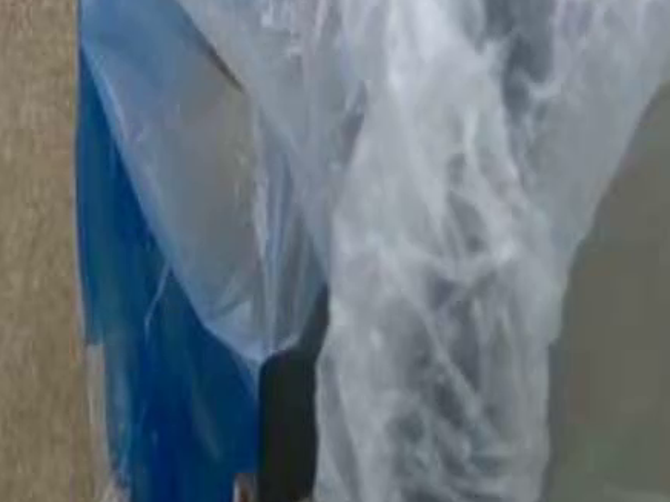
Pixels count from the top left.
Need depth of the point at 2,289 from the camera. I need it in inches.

14.5 inches.

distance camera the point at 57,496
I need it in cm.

36.9 centimetres.

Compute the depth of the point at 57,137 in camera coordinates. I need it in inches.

15.1 inches.

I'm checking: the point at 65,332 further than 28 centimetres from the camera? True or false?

True.

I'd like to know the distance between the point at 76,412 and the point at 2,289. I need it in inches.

2.3 inches.

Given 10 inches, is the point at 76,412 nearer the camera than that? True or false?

False.

